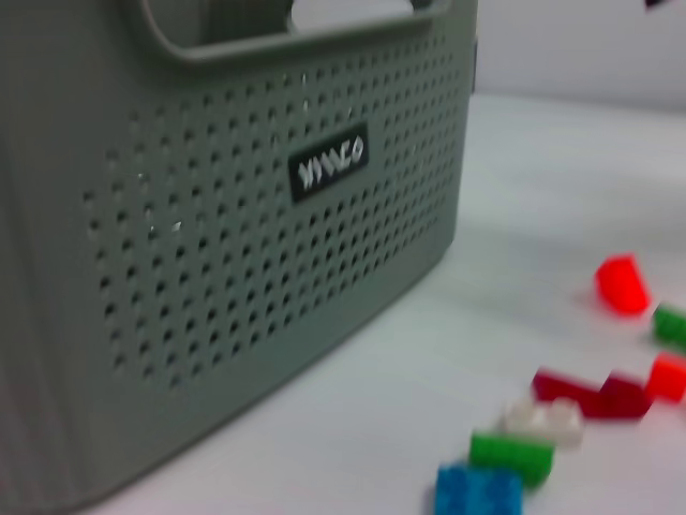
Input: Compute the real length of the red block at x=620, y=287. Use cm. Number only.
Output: 3.6
